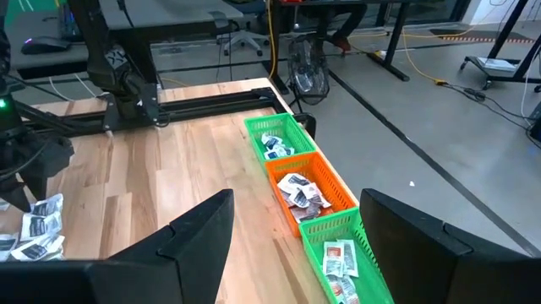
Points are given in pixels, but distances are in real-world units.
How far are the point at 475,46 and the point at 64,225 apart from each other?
4.821 m

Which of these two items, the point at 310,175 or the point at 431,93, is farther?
the point at 431,93

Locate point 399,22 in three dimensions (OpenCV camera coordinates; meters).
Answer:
(1.302, -1.366, 2.866)

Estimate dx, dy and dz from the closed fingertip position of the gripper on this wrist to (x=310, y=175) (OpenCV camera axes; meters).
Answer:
(0.060, 0.029, 0.448)

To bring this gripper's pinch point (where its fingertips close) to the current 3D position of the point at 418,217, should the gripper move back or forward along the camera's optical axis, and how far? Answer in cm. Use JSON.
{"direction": "back", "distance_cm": 3.1}

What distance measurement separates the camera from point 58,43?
2.922ft

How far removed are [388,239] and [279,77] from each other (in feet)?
9.013

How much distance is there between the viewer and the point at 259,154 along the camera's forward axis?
1.829ft

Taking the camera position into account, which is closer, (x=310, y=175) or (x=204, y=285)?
(x=204, y=285)

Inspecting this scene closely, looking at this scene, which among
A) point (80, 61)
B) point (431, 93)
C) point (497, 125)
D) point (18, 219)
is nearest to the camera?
point (18, 219)

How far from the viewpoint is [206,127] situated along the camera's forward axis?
2.268 ft

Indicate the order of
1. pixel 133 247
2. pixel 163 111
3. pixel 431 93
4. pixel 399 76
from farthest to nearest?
pixel 399 76 → pixel 431 93 → pixel 163 111 → pixel 133 247

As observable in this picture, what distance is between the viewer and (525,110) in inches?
97.97

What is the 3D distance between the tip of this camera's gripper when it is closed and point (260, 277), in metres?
0.342

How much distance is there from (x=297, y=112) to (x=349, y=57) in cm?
149.4

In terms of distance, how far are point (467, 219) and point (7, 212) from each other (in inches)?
75.26

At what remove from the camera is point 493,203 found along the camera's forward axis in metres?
1.646

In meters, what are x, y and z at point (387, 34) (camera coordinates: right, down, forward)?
(1.624, -1.712, 3.958)

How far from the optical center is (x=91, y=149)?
607mm

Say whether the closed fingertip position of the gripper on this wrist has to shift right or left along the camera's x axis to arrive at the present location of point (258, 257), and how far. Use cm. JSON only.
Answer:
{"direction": "left", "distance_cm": 3.8}

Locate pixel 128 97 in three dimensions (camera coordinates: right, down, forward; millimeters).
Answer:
(-340, -126, 631)

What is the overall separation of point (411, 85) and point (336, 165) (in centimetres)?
159.6

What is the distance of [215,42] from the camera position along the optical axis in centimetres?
349.6

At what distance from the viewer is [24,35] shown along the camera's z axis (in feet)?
3.274

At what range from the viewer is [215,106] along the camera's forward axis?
0.746 meters

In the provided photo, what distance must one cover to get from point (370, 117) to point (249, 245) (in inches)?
83.30

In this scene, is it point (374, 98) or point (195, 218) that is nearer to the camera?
point (195, 218)
